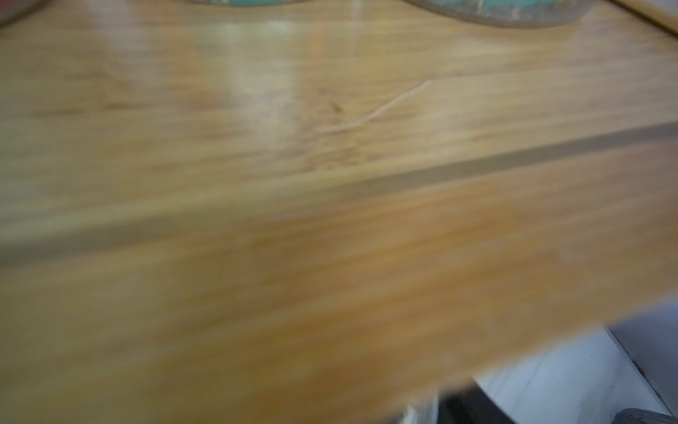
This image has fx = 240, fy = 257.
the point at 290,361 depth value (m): 0.060
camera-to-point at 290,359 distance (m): 0.060
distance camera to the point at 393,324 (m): 0.059
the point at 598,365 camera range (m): 0.444
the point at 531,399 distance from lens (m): 0.409
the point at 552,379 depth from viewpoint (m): 0.427
